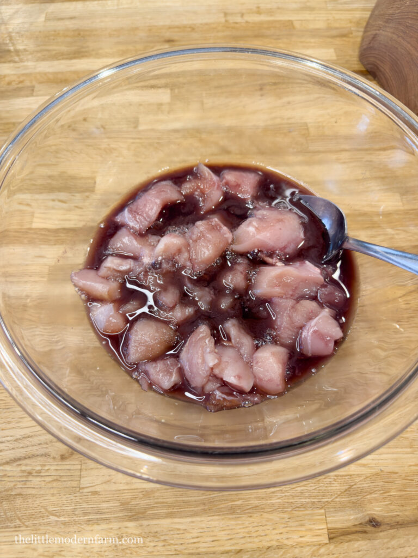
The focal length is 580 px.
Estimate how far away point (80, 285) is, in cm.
31.3
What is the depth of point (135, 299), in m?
0.311
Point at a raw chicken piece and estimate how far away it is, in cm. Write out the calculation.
Position in the image: (270, 232)
Opposite edges: (234, 236), (302, 229)
Span in the image = √((302 - 234)² + (236 - 229)²) = 68 px
Actual span ≈ 3.8 cm
Distance = focal length · actual span / span in the image = 580 · 3.8 / 68 = 32.4 cm
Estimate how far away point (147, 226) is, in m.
0.333
